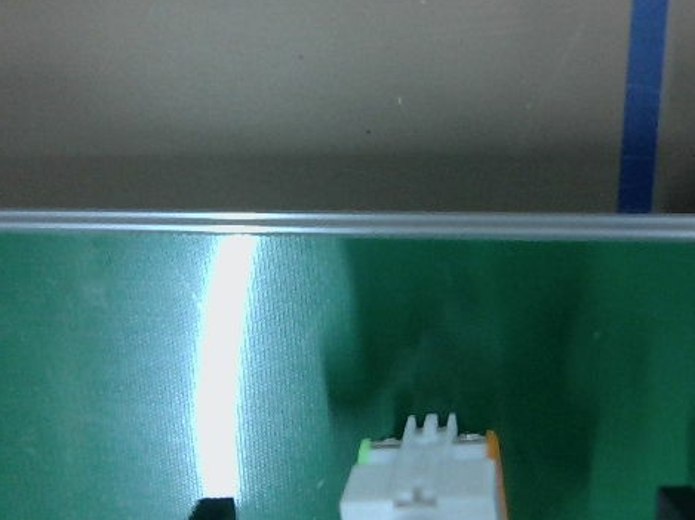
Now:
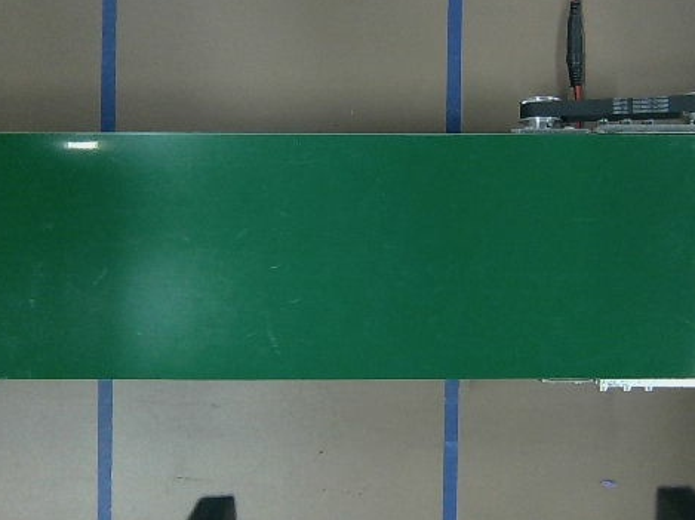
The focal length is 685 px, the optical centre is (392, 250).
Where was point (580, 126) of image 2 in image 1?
out of view
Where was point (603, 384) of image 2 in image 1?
out of view
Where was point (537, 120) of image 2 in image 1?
out of view
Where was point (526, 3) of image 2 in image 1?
out of view
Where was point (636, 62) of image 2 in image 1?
out of view
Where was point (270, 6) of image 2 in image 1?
out of view
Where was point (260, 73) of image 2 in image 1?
[200, 17]
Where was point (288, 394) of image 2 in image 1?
out of view
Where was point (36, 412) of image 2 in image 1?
out of view
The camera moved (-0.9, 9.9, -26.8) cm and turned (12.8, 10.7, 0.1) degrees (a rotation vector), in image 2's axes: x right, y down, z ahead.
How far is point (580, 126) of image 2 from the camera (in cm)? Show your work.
In image 1: out of view, so can't triangulate
Depth by eye ≈ 43.9 cm
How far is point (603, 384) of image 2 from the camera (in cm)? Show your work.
In image 1: out of view, so can't triangulate
Depth by eye ≈ 42.9 cm
